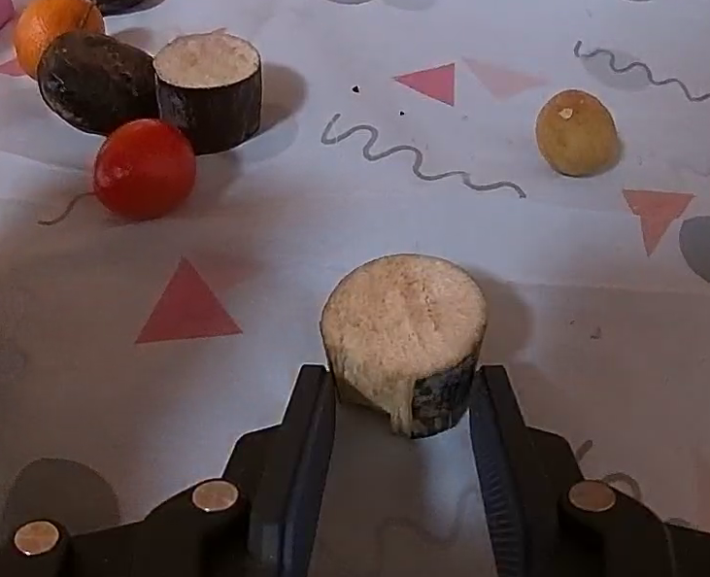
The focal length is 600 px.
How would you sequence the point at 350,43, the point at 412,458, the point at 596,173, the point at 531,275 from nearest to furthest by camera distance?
1. the point at 412,458
2. the point at 531,275
3. the point at 596,173
4. the point at 350,43

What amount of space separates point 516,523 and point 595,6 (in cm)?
25.0

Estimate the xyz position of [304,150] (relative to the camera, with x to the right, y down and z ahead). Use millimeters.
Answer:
(-16, -44, 187)

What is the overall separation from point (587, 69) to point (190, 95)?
0.153 metres

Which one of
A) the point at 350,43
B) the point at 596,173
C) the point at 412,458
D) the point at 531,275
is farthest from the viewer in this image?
the point at 350,43

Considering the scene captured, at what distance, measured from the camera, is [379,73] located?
215mm

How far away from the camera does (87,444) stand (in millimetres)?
125

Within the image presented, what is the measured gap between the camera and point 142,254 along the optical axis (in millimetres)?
160

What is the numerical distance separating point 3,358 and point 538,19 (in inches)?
9.61

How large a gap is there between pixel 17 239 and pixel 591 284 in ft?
0.548

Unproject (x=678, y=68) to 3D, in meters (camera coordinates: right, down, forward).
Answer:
(0.138, -0.092, 0.216)

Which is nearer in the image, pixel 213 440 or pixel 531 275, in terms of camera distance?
pixel 213 440

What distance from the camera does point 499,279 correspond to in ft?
0.501

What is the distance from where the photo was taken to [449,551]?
111mm

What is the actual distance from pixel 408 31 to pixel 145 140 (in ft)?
0.422

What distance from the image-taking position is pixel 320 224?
166 mm

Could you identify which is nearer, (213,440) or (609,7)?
(213,440)

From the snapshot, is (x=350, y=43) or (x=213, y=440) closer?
(x=213, y=440)

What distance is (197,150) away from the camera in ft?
0.608

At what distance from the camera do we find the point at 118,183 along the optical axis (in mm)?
157

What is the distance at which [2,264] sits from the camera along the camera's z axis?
0.156 meters

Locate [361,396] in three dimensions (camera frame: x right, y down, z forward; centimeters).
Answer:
(0.1, 2.2, 12.2)

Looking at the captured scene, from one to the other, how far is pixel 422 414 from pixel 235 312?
56 millimetres
